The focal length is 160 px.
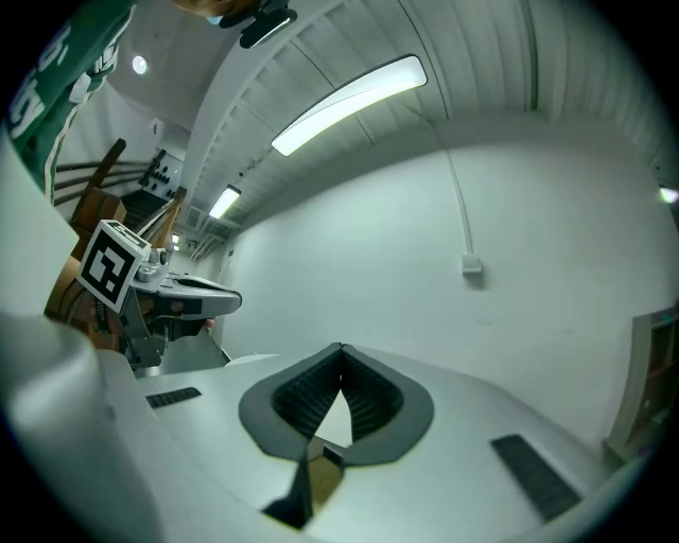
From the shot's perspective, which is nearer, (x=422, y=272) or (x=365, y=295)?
(x=422, y=272)

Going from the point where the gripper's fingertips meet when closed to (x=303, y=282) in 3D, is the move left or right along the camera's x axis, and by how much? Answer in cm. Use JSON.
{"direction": "left", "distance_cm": 29.6}

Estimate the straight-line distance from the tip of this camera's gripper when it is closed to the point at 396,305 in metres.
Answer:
0.768

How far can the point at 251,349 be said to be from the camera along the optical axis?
1.433m

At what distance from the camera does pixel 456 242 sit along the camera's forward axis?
69.9 cm

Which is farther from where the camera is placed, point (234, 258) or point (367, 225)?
point (234, 258)

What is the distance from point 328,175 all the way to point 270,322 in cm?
152.8

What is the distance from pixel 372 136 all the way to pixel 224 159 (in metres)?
1.666

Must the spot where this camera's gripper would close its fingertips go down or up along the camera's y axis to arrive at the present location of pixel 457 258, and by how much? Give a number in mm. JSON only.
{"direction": "up", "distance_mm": 117}

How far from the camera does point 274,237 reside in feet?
5.630

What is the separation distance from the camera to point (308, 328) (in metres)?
1.091

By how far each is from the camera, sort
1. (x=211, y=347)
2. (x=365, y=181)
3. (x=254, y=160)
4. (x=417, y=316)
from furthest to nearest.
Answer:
(x=211, y=347) → (x=254, y=160) → (x=365, y=181) → (x=417, y=316)

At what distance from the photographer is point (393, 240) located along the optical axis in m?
0.907

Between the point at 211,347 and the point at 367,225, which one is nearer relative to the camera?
the point at 367,225

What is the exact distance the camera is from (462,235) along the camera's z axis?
68.8 centimetres

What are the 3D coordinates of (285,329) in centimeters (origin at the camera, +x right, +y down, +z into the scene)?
(-46.0, 47.0, 121.8)

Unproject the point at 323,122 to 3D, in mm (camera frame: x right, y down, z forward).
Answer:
(-125, -950, 802)

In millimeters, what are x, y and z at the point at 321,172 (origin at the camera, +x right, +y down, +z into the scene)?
(-220, -1054, 1542)

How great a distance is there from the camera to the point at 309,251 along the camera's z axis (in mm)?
1292

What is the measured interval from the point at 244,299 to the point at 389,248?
177.1 cm

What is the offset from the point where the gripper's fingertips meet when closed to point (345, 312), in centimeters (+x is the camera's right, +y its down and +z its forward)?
(2.3, 19.9, 85.9)

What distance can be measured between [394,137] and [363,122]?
293 millimetres

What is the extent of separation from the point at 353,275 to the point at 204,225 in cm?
330.1

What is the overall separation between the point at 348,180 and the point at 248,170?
1.315 meters

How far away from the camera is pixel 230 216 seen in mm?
2611

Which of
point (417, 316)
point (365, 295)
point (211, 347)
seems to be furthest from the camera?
point (211, 347)

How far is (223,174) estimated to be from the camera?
1.615 meters
